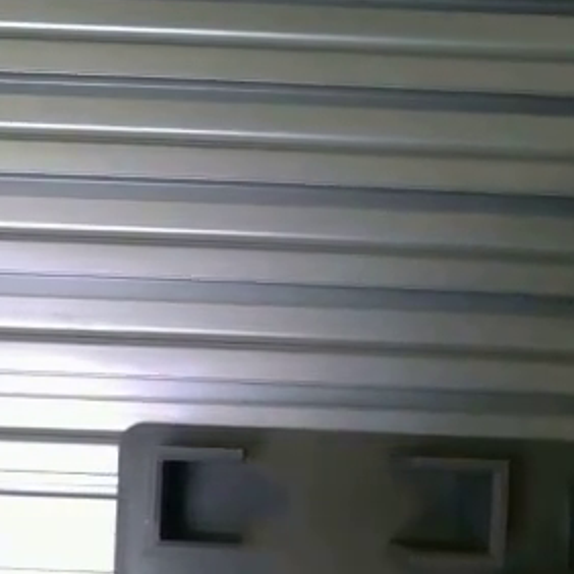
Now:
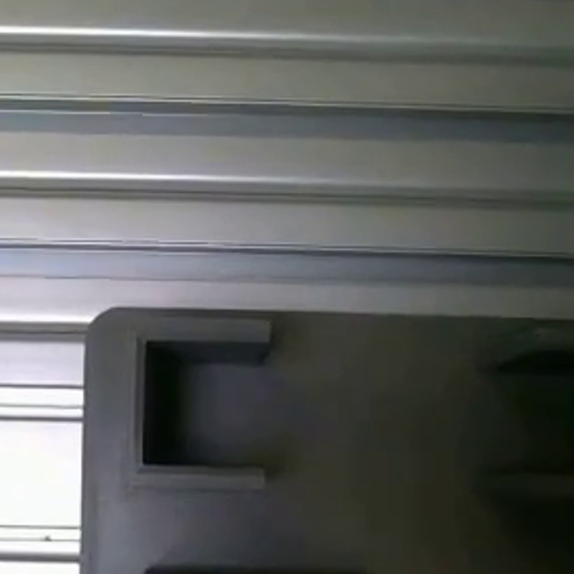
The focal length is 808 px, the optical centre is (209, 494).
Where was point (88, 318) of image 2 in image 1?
[122, 428]
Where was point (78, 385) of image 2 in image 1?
[114, 473]
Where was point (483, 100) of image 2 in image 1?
[397, 282]
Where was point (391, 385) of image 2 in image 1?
[329, 480]
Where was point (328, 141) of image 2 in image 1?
[289, 308]
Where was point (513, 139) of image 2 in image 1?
[418, 309]
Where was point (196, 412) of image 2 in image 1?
[194, 496]
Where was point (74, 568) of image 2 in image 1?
out of view
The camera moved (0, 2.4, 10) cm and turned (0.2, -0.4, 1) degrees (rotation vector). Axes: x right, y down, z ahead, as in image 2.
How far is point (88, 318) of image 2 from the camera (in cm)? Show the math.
In image 1: (122, 428)
Lens distortion: small
Without the rotation = (122, 428) rotated by (-0.2, 0.4, -1) degrees = (127, 432)
Shift in y = 432 - 318 = 114 px
Pixels from centre = 432 - 494 = -62 px
Depth = (focal length * move down - pixels from centre * move ahead) / shift = (808 * 2.4 - (-62) * 10) / 114 = (1939.2 - (-620)) / 114 = 2559.2 / 114 = 22.4 cm
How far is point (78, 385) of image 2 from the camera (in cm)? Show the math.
In image 1: (114, 473)
Lens distortion: small
Without the rotation = (114, 473) rotated by (-0.2, 0.4, -1) degrees = (119, 477)
Shift in y = 477 - 385 = 92 px
Pixels from centre = 477 - 494 = -17 px
Depth = (focal length * move down - pixels from centre * move ahead) / shift = (808 * 2.4 - (-17) * 10) / 92 = (1939.2 - (-170)) / 92 = 2109.2 / 92 = 22.9 cm
